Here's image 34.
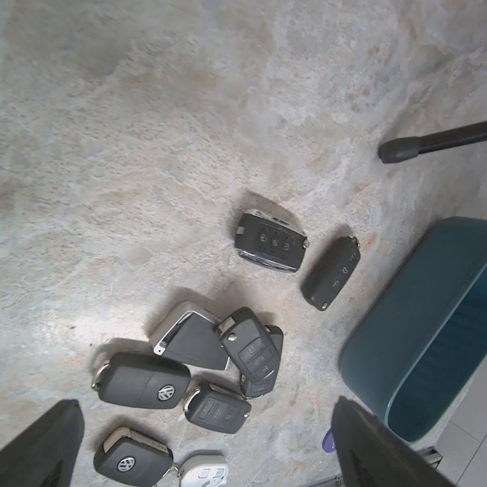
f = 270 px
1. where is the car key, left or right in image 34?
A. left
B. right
A.
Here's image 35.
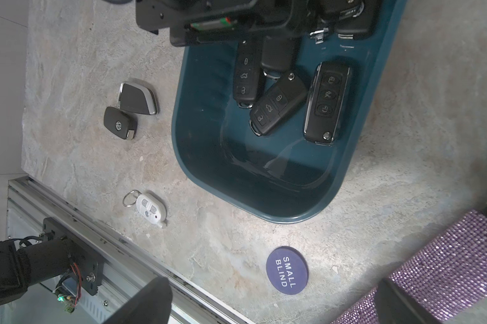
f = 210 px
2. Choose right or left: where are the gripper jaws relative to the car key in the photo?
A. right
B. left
B.
